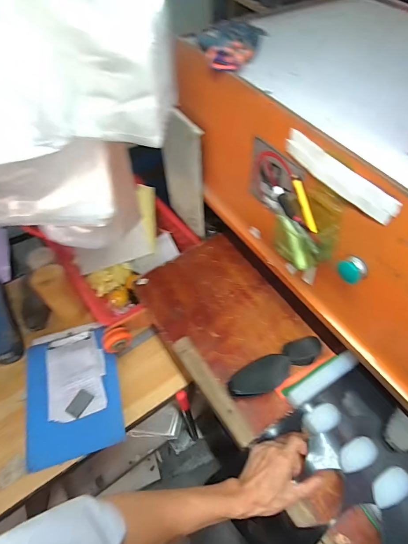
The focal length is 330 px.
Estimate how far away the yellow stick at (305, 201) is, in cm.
50.8
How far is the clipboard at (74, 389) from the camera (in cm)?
85.9
